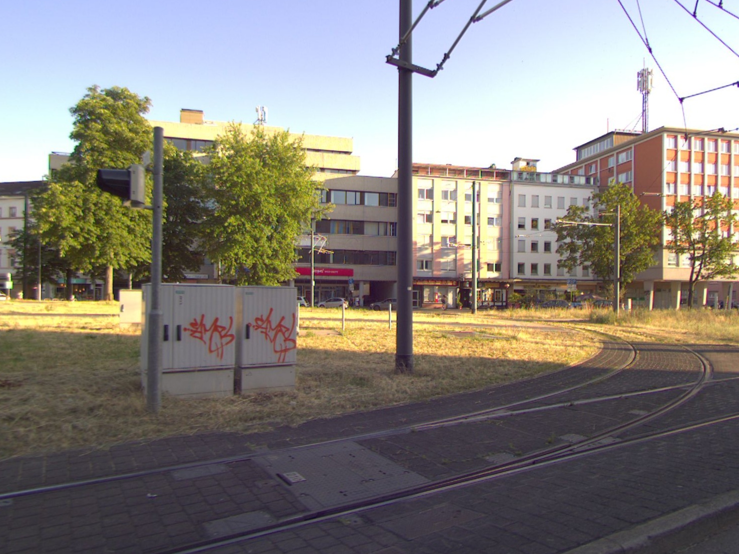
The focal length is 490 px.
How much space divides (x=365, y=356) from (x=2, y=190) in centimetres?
8578

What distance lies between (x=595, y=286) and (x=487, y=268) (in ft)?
53.9

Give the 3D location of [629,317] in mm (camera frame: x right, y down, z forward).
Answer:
(15064, 2281, 29240)

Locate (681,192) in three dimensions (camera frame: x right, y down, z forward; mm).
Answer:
(40240, -10427, 65754)

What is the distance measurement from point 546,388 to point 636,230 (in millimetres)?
58407

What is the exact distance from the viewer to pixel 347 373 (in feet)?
26.5

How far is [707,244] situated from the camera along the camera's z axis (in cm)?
5767

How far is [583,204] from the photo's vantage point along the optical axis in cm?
5892

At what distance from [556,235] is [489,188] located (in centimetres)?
1140

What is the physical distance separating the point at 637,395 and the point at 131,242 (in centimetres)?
3568

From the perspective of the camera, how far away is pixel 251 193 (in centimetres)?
4009

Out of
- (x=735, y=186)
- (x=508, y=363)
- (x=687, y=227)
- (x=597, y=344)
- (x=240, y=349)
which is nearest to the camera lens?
(x=240, y=349)

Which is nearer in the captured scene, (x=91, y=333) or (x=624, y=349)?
(x=91, y=333)

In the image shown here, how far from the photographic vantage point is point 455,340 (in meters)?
13.1

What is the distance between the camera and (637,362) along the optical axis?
1133 centimetres

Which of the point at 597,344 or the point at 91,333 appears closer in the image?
the point at 91,333

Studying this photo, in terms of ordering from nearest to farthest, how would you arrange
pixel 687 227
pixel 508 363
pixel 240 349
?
pixel 240 349, pixel 508 363, pixel 687 227

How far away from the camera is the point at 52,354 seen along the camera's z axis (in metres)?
8.33

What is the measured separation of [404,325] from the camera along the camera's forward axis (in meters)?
8.58

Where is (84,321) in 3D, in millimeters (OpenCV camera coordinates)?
(-8177, 1238, 13770)

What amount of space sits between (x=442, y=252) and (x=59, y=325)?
55.0 meters

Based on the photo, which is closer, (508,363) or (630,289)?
(508,363)

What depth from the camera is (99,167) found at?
34.8m
